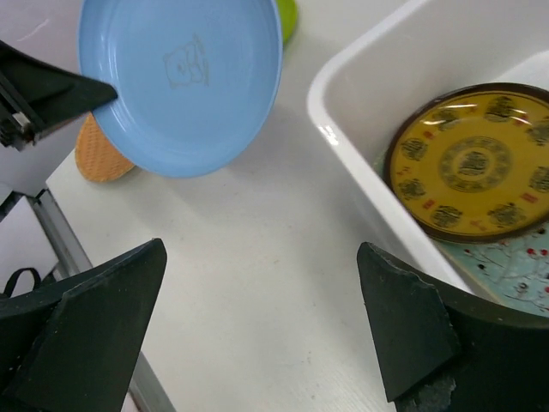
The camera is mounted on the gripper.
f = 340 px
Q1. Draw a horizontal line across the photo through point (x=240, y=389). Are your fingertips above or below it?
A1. Above.

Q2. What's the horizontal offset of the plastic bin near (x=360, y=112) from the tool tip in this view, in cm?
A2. 8.0 cm right.

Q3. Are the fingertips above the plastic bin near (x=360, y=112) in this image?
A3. No.

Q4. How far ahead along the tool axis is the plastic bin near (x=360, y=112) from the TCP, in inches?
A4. 6.7 in.

